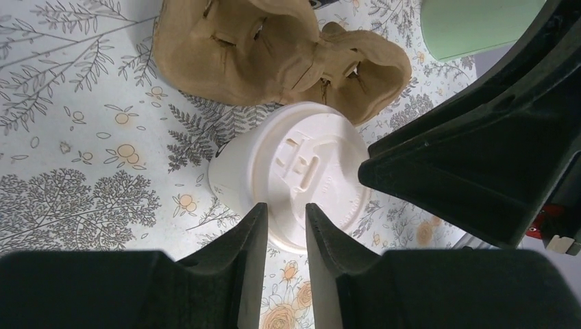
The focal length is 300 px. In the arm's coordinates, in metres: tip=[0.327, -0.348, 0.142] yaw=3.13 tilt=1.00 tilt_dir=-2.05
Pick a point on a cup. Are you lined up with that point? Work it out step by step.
Cup: pixel (287, 166)
Spot straight below the gripper: (279, 202)
Error right in the image ≈ 0.005 m
Error up in the image ≈ 0.020 m
Image right, in the arm's axes = (cos(yaw), sin(yaw)) = (cos(3.13), sin(3.13)) = (-1.000, 0.012)
Image up, in the arm's axes = (-sin(yaw), cos(yaw)) = (-0.012, -1.000)
Move = error right × image right + error up × image up = 0.005 × (-1.000, 0.012) + 0.020 × (-0.012, -1.000) = (-0.005, -0.020) m
New position = tip + move = (0.327, -0.348) + (-0.005, -0.020) = (0.322, -0.368) m
Distance to move = √((-0.005)² + (-0.020)²) = 0.021 m
Lined up (within 0.02 m)? 0.021 ≥ 0.02, so no
